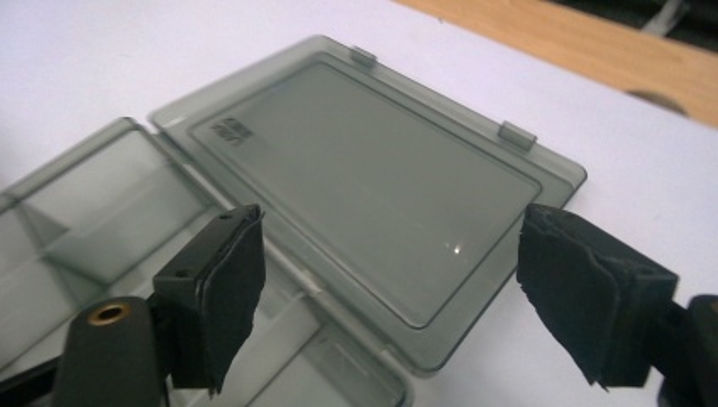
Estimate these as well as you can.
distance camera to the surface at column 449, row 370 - 15.4 centimetres
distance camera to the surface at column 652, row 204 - 18.5 centimetres
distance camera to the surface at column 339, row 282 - 17.7 centimetres
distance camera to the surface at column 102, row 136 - 19.2 centimetres
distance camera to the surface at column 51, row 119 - 26.6 centimetres
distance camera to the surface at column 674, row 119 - 21.1 centimetres
